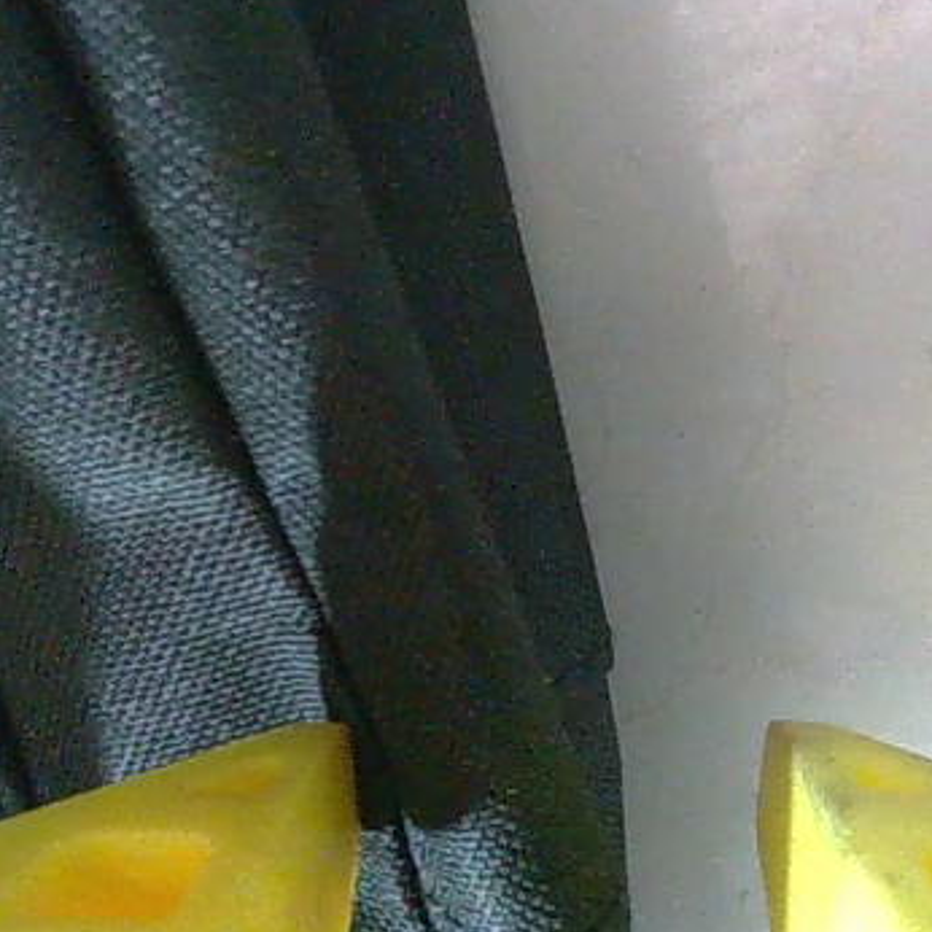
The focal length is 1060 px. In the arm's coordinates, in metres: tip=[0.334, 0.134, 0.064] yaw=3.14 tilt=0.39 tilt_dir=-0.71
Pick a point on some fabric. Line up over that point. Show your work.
Fabric: at (133, 440)
Spot straight below the gripper: (564, 778)
Error right in the image ≈ -0.039 m
Error up in the image ≈ 0.029 m
Image right, in the arm's axes = (cos(yaw), sin(yaw)) = (cos(3.14), sin(3.14)) = (-1.000, 0.002)
Image up, in the arm's axes = (-sin(yaw), cos(yaw)) = (-0.002, -1.000)
Move = error right * image right + error up * image up = -0.039 * (-1.000, 0.002) + 0.029 * (-0.002, -1.000) = (0.039, -0.029) m
New position = tip + move = (0.334, 0.134) + (0.039, -0.029) = (0.373, 0.105) m
Length of the move = sqrt(0.039^2 + (-0.029)^2) = 0.049 m
Lined up to begin with (within 0.02 m)? 0.049 >= 0.02, so no
